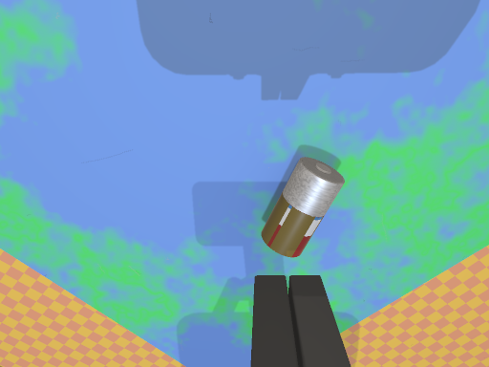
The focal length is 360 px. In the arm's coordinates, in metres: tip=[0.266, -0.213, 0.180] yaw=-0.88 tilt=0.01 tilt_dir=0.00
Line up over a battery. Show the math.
Battery: pixel (301, 206)
Spot straight below the gripper: (264, 142)
Gap right in the image ≈ 0.018 m
Gap up in the image ≈ -0.025 m
Image right, in the arm's axes = (cos(yaw), sin(yaw)) = (cos(-0.88), sin(-0.88)) = (0.637, -0.771)
Image up, in the arm's axes = (-sin(yaw), cos(yaw)) = (0.771, 0.637)
Move = gap right · image right + gap up · image up = 0.018 · (0.637, -0.771) + (-0.025) · (0.771, 0.637) = (-0.008, -0.030) m
New position = tip + move = (0.266, -0.213) + (-0.008, -0.030) = (0.258, -0.243) m
Distance to move = √((-0.008)² + (-0.030)²) = 0.031 m
Lined up already (within 0.02 m)? 0.031 ≥ 0.02, so no
